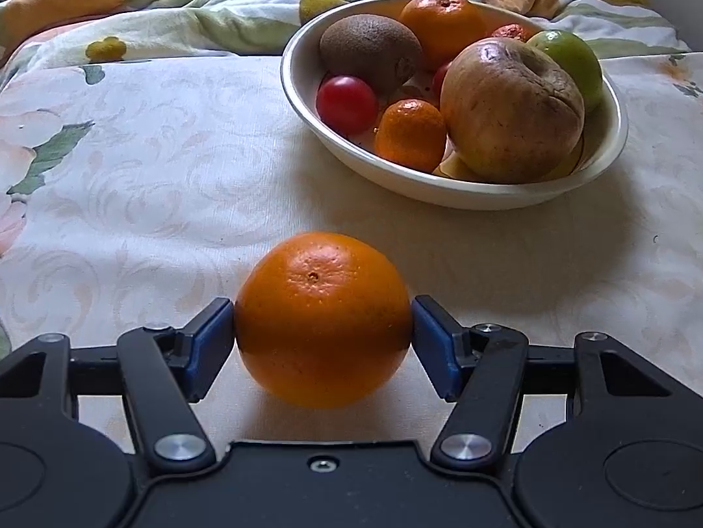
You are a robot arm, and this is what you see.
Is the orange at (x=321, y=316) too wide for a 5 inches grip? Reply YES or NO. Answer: NO
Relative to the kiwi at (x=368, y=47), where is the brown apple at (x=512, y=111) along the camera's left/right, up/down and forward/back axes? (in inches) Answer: 2.1 inches to the right, 1.8 inches down, 2.7 inches back
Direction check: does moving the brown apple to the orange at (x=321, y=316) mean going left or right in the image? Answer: Left
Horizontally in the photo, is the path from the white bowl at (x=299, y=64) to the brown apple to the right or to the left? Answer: Right
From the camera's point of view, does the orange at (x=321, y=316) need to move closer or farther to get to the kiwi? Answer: Farther
